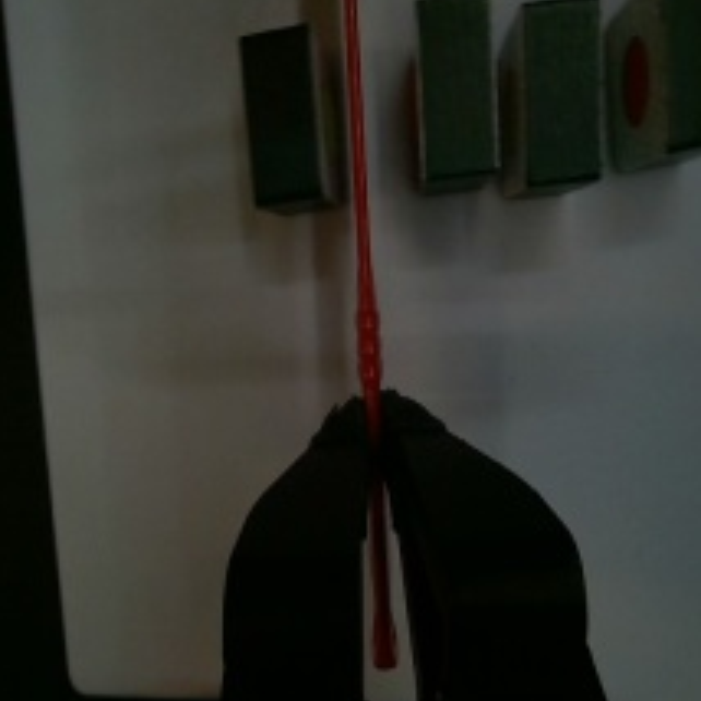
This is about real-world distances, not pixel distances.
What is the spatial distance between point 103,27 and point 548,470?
0.208 metres

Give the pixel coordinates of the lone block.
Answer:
(283, 113)

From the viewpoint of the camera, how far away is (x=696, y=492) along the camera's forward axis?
0.183 m

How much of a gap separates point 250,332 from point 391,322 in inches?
2.13

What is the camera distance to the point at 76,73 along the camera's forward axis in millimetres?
195

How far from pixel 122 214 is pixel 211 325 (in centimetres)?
4.7

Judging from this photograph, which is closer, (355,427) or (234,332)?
(355,427)

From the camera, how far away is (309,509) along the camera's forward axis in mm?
84

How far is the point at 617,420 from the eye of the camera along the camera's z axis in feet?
0.605

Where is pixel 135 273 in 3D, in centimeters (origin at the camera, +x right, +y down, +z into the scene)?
(-8.4, -2.3, 20.0)

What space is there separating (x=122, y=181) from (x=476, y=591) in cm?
18.0

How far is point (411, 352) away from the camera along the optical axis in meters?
0.190

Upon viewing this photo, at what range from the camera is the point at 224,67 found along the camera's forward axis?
0.188 metres

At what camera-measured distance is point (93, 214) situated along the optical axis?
20.0 centimetres

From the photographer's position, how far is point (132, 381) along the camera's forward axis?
0.673 feet

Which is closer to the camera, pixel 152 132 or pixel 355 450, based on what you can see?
pixel 355 450

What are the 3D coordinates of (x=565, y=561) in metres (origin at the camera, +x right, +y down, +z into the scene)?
(0.030, 0.022, 0.072)

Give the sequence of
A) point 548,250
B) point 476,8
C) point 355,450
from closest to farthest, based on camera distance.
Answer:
point 355,450, point 476,8, point 548,250
